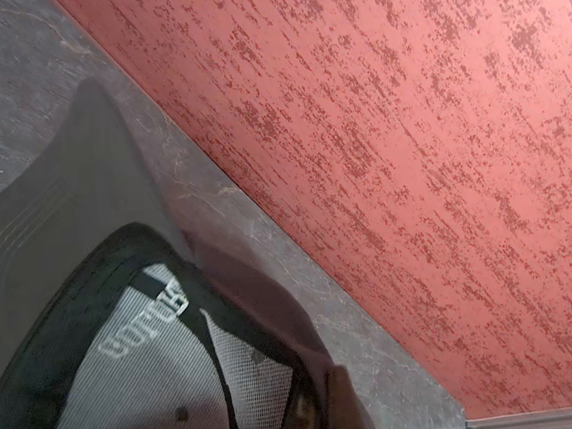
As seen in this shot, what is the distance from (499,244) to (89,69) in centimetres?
62.6

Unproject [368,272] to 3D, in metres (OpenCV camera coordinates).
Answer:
(0.149, 0.096, 0.618)

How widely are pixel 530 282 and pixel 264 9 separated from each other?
52.5 centimetres

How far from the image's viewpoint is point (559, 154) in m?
0.384

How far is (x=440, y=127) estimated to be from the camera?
423 mm

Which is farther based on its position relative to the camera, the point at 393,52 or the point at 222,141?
the point at 222,141

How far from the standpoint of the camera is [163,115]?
55.4 cm

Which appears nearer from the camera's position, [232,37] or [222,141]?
[232,37]

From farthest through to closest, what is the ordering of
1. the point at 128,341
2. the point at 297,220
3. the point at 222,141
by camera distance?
1. the point at 297,220
2. the point at 222,141
3. the point at 128,341

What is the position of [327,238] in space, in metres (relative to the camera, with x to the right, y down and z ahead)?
(0.075, 0.038, 0.609)

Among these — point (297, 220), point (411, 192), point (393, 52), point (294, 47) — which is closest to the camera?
point (393, 52)

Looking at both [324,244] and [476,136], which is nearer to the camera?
[476,136]

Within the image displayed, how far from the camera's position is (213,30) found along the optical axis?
468 mm

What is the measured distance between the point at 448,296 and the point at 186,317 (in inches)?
21.63

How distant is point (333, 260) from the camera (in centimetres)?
63.4

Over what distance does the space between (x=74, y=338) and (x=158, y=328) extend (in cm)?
2.8

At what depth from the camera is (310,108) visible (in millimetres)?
477

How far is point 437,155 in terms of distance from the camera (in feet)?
1.454

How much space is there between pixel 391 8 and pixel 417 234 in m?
0.308

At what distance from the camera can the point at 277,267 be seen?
581 millimetres

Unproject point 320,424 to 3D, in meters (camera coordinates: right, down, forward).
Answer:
(0.008, 0.041, 0.077)

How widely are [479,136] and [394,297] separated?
32.4cm

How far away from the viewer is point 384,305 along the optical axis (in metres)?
0.654
